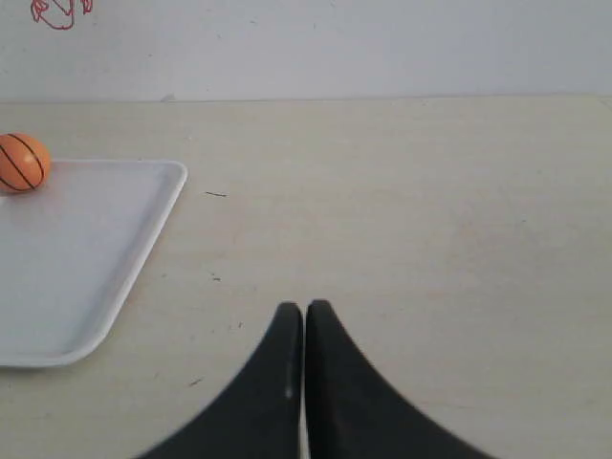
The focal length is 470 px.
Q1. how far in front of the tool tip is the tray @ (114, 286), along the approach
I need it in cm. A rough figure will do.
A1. 20 cm

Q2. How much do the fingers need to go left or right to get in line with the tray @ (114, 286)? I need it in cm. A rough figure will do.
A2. left: 13 cm

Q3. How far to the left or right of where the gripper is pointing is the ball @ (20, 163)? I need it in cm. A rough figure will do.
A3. left: 25 cm

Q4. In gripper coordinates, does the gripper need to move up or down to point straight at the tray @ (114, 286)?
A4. down

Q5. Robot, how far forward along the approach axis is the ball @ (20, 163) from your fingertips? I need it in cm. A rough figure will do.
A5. 31 cm

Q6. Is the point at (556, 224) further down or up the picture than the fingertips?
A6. up

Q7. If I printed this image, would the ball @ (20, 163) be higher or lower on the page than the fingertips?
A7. higher

